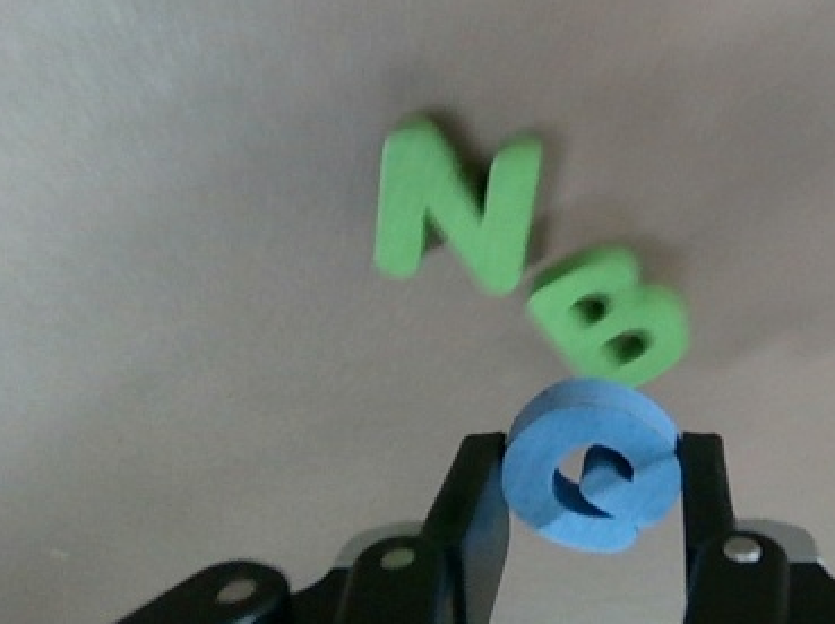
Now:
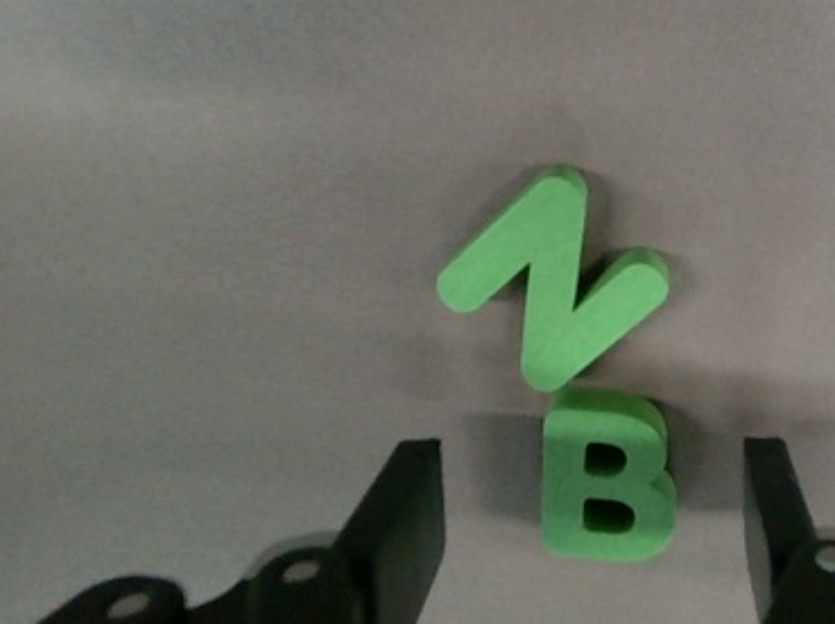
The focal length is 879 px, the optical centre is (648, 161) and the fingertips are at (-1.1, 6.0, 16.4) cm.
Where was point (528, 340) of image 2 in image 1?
[468, 261]
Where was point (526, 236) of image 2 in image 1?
[407, 189]
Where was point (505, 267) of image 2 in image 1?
[413, 221]
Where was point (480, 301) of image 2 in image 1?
[416, 260]
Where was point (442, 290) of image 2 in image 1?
[385, 267]
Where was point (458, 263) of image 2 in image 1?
[380, 239]
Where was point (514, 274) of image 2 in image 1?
[423, 222]
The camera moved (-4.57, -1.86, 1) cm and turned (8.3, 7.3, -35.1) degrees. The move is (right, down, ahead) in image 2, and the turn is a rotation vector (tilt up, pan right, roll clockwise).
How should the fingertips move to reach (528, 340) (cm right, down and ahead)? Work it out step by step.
Match in image 1: (468, 261)
Lens distortion: small
With the camera's turn undone = (468, 261) rotated by (-8.3, -7.3, 35.1) degrees = (284, 227)
Disparity in x = 284 - 528 = -244 px
Pixels from centre = 284 - 648 = -364 px
Depth = (focal length · move right - pixels from centre · move ahead) / disparity = (879 · (-4.57) - (-364) · 1) / (-244) = (-4017.03 - (-364)) / (-244) = -3653.03 / (-244) = 15.0 cm
Right of the camera = (x - centre x) · depth / focal length = (528 - 648) · 15.0 / 879 = -2.0 cm
Down from the camera = (y - centre y) · depth / focal length = (340 - 161) · 15.0 / 879 = 3.1 cm
Offset = (right, down, depth) - fingertips = (-2.0, 3.1, 15.0) - (-1.1, 6.0, 16.4) = (-0.9, -2.9, -1.4) cm
If I closed now, would that point be between the fingertips? no
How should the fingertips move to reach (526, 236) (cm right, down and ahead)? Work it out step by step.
Match in image 1: (407, 189)
Lens distortion: small
With the camera's turn undone = (407, 189) rotated by (-8.3, -7.3, 35.1) degrees = (278, 128)
Disparity in x = 278 - 526 = -248 px
Pixels from centre = 278 - 648 = -370 px
Depth = (focal length · move right - pixels from centre · move ahead) / disparity = (879 · (-4.57) - (-370) · 1) / (-248) = (-4017.03 - (-370)) / (-248) = -3647.03 / (-248) = 14.7 cm
Right of the camera = (x - centre x) · depth / focal length = (526 - 648) · 14.7 / 879 = -2.0 cm
Down from the camera = (y - centre y) · depth / focal length = (236 - 161) · 14.7 / 879 = 1.3 cm
Offset = (right, down, depth) - fingertips = (-2.0, 1.3, 14.7) - (-1.1, 6.0, 16.4) = (-0.9, -4.7, -1.7) cm
If I closed now, would that point be between the fingertips? no
